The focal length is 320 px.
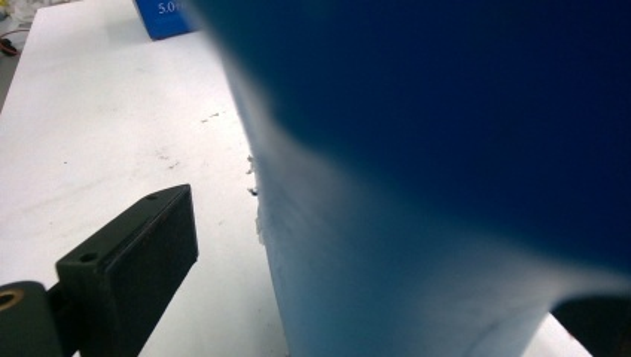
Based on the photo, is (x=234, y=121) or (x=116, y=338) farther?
(x=234, y=121)

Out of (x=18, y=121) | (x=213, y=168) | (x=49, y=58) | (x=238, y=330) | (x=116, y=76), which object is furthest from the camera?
(x=49, y=58)

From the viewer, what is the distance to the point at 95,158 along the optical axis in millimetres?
230

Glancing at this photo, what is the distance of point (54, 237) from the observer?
18.3 cm

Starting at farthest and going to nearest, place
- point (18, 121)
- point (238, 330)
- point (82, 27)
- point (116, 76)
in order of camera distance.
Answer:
point (82, 27) → point (116, 76) → point (18, 121) → point (238, 330)

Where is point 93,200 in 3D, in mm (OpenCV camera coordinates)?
(-139, 13, 202)

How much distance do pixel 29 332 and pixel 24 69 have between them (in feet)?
1.350

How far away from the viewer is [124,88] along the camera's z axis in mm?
297

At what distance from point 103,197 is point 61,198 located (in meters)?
0.027

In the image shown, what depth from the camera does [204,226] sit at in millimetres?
184

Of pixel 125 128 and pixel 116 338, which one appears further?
pixel 125 128

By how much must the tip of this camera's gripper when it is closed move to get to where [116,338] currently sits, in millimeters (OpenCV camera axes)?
(-46, 22, -52)

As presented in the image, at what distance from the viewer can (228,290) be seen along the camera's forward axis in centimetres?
15.7

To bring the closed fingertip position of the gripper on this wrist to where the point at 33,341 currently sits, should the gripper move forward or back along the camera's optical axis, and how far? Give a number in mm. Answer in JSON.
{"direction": "back", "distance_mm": 64}

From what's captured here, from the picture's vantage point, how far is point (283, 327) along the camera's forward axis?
0.141 m

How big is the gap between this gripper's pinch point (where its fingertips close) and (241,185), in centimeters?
10.8

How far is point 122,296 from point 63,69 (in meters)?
0.375

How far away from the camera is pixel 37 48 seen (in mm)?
375

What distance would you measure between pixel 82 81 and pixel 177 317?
0.918 ft

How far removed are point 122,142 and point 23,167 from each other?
6.7 centimetres

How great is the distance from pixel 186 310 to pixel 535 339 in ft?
0.485

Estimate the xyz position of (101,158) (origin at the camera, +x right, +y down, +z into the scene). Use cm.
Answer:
(-15.2, -1.5, 23.0)

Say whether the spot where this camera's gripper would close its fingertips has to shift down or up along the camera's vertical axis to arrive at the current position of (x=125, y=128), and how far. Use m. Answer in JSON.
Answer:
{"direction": "up", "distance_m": 0.048}

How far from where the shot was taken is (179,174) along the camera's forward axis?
0.703 ft

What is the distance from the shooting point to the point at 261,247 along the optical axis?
17.3 cm

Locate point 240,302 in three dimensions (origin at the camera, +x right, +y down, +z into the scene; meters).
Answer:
(-0.035, 0.059, 0.153)

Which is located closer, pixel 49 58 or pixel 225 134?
pixel 225 134
